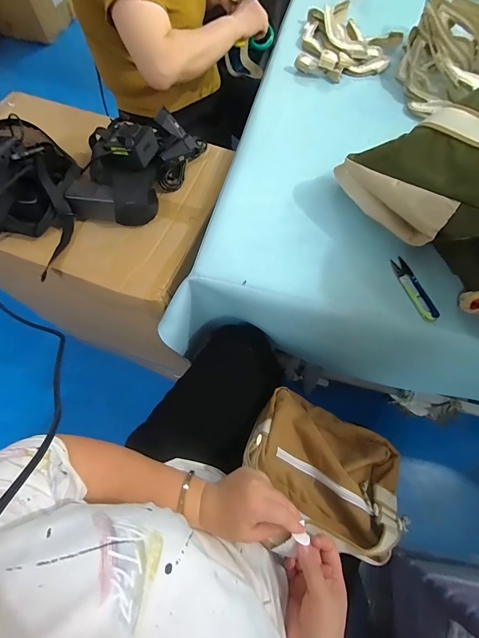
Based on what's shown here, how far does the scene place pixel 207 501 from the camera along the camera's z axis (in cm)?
37.4

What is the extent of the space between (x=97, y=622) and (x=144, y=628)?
0.123ft

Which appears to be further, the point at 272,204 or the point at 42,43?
the point at 42,43

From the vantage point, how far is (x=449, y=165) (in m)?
0.418

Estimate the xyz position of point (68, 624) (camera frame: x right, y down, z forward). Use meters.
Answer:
(-0.107, 0.192, 0.192)

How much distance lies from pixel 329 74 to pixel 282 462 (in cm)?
85.5

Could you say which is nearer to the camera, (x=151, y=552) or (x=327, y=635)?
(x=151, y=552)

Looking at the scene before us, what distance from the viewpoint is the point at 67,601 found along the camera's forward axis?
0.199m

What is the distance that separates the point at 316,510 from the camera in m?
0.485

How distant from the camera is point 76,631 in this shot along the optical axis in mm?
192

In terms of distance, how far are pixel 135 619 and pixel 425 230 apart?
1.733ft

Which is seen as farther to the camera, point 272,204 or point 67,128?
point 67,128

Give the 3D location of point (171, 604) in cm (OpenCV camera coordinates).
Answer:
(-5.3, 22.2, 23.8)

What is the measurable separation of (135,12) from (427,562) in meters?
1.713

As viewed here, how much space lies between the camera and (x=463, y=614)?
0.645 meters

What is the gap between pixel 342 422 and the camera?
595mm

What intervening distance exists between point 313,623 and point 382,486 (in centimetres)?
25.9

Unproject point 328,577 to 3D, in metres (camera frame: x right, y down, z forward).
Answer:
(0.106, 0.307, 0.364)

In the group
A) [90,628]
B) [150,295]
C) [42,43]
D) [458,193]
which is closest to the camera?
[90,628]

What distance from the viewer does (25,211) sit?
56.2cm

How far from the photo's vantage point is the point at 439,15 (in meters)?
0.680

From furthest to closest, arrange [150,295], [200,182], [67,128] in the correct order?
[67,128] > [200,182] > [150,295]

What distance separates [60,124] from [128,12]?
0.329 metres
